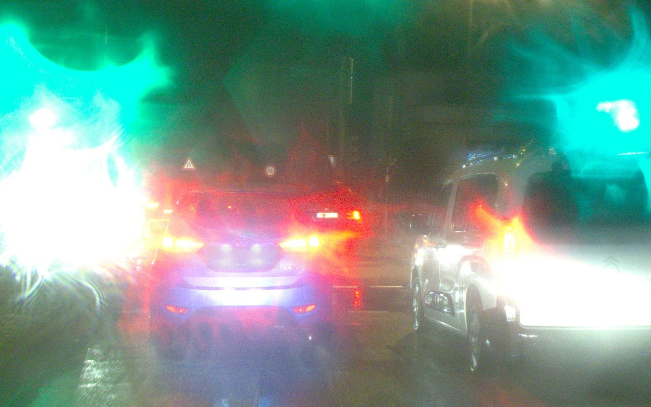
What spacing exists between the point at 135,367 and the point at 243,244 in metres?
1.41

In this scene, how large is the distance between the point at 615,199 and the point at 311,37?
4908 cm

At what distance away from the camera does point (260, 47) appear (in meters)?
54.9

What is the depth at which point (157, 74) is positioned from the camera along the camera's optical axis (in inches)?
2341

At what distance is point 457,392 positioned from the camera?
8387mm

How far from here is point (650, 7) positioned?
16733mm

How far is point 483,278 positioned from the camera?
27.3 feet

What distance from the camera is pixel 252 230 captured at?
1021 cm

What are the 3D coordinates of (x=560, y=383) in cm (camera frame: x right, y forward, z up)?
(168, 826, -130)

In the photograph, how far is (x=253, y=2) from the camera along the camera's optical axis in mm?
56212

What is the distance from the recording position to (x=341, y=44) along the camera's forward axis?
5739cm

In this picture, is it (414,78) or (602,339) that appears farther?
(414,78)

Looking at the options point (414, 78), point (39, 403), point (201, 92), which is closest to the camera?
point (39, 403)

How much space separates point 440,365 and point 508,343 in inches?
72.4

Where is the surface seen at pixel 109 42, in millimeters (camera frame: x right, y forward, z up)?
(-6097, 33020, 4438)

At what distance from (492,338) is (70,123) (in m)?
9.10

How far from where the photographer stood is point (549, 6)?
16924 mm

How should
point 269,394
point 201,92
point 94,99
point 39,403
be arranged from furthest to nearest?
point 201,92, point 94,99, point 269,394, point 39,403

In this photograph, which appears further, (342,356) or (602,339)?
(342,356)

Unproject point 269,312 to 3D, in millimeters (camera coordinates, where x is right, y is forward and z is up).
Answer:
(-474, 10162, -985)

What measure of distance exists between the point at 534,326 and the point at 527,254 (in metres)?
0.51

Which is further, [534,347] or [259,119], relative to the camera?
[259,119]

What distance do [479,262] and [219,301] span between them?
7.61ft
